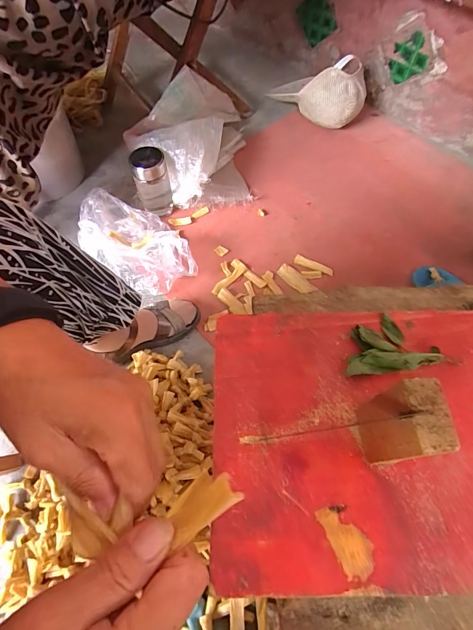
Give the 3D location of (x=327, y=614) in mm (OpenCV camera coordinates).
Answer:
(50, 165, 193)

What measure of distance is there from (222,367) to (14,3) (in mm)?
560

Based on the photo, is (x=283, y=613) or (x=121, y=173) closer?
(x=283, y=613)

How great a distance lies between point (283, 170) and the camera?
0.912 meters

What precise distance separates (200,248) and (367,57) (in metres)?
0.733

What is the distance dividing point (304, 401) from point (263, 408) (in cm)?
2.8

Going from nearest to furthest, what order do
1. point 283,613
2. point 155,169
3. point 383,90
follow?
point 283,613, point 155,169, point 383,90

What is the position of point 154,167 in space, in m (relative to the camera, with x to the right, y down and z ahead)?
(-0.168, -0.301, 0.712)

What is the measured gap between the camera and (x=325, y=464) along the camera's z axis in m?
0.214

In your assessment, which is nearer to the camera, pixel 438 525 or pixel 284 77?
pixel 438 525

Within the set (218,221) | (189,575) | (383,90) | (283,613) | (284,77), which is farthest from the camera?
(284,77)

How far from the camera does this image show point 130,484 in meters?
0.178

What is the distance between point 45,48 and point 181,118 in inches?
14.43

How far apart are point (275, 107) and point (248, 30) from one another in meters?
0.356

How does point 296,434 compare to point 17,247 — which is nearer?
point 296,434

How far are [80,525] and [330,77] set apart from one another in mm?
1050

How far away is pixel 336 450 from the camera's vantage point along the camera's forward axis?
0.217m

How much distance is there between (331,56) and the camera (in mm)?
1017

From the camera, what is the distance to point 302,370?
241 millimetres

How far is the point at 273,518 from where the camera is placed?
20.2 centimetres

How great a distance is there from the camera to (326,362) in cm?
24.3

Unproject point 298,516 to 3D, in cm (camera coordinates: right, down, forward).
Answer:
(3.6, 11.7, 20.2)

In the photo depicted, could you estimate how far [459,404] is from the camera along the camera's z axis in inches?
8.95
